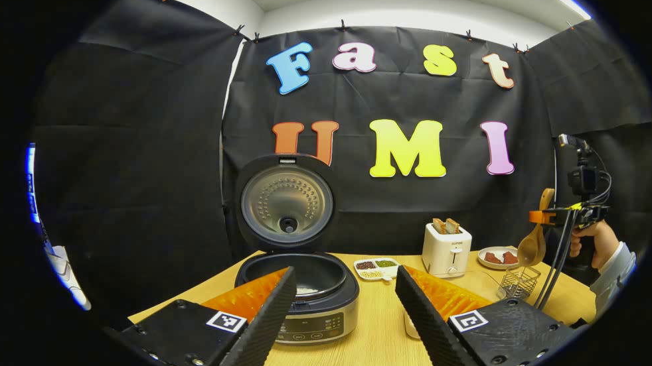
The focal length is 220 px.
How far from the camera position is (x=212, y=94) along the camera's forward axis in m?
0.864

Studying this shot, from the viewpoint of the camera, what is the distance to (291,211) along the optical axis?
1.473 feet

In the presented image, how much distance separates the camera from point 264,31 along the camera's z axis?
0.974 meters

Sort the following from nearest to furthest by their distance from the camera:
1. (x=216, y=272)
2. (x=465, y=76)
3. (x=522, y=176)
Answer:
(x=522, y=176)
(x=465, y=76)
(x=216, y=272)

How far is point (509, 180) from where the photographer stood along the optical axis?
67.5cm

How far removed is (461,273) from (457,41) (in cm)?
126.5

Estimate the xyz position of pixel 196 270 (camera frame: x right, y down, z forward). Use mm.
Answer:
(-643, 473, 802)

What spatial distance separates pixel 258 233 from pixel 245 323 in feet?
1.261

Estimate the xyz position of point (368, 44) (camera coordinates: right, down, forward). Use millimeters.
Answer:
(191, -809, 858)

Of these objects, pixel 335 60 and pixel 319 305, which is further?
pixel 335 60

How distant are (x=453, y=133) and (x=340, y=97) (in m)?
0.534

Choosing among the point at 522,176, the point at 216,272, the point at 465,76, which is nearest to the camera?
the point at 522,176

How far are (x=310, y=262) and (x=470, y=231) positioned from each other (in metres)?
0.722

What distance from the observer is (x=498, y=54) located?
2.189ft

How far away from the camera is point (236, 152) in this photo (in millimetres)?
950

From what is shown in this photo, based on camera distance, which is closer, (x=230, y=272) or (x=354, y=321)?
(x=354, y=321)

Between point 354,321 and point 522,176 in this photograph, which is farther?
point 522,176

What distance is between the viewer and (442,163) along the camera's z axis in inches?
31.11

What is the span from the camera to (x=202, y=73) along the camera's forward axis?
2.576 ft

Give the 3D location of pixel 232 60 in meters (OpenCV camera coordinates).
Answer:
(-0.549, -0.757, 0.904)

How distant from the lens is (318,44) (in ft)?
2.963

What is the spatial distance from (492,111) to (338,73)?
76.6cm

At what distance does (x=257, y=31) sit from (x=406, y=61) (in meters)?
0.963
